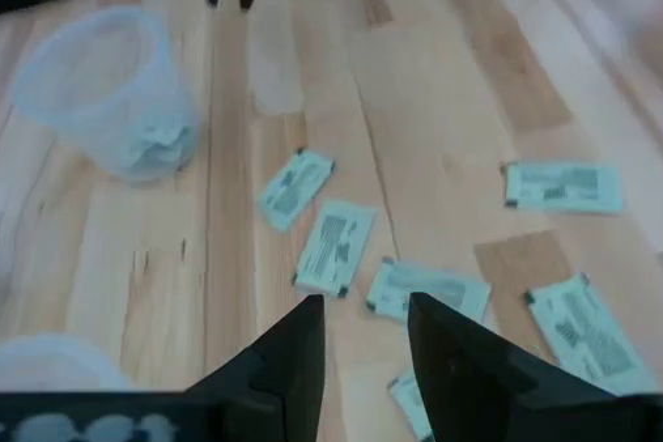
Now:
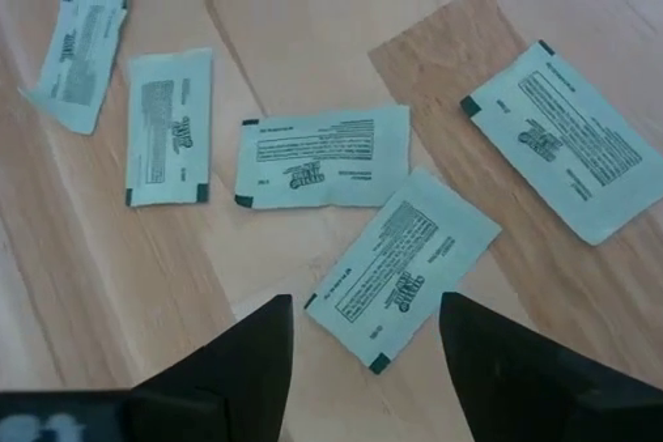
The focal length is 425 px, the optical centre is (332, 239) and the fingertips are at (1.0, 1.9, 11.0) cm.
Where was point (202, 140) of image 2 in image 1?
[353, 260]
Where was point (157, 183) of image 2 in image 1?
[316, 276]
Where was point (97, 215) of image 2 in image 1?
[268, 283]
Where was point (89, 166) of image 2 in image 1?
[275, 251]
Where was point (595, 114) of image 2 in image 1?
[607, 329]
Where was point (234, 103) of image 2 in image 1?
[381, 246]
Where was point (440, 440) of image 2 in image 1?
out of view
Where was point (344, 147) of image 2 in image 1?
[443, 295]
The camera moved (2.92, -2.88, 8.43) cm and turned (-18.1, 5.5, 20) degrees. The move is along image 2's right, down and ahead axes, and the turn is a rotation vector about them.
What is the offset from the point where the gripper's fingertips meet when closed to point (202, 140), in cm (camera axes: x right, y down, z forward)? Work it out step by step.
Match in image 1: (353, 260)
Lens distortion: small
Without the rotation = (353, 260) rotated by (18.1, -5.5, -20) degrees = (295, 124)
Disparity in x = 295 - 202 = 93 px
Pixels from centre = 295 - 332 = -37 px
Depth = (focal length · move right - pixels from centre · move ahead) / disparity = (425 · 2.92 - (-37) · 8.43) / 93 = (1241 - (-311.91)) / 93 = 1552.91 / 93 = 16.7 cm
Right of the camera = (x - centre x) · depth / focal length = (202 - 332) · 16.7 / 425 = -5.1 cm
Down from the camera = (y - centre y) · depth / focal length = (140 - 239) · 16.7 / 425 = -3.9 cm
From the fingertips = (right, down, depth) - fingertips = (-5.1, -3.9, 16.7) - (1.0, 1.9, 11.0) = (-6.1, -5.8, 5.7) cm
Between the fingers? no
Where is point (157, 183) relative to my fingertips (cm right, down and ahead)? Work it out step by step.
Match in image 1: (316, 276)
Lens distortion: small
Without the rotation = (316, 276) rotated by (18.1, -5.5, -20) degrees = (265, 153)
Disparity in x = 265 - 157 = 108 px
Pixels from centre = 265 - 332 = -67 px
Depth = (focal length · move right - pixels from centre · move ahead) / disparity = (425 · 2.92 - (-67) · 8.43) / 108 = (1241 - (-564.81)) / 108 = 1805.81 / 108 = 16.7 cm
Right of the camera = (x - centre x) · depth / focal length = (157 - 332) · 16.7 / 425 = -6.9 cm
Down from the camera = (y - centre y) · depth / focal length = (183 - 239) · 16.7 / 425 = -2.2 cm
From the fingertips = (right, down, depth) - fingertips = (-6.9, -2.2, 16.7) - (1.0, 1.9, 11.0) = (-7.9, -4.1, 5.7) cm
Between the fingers? no
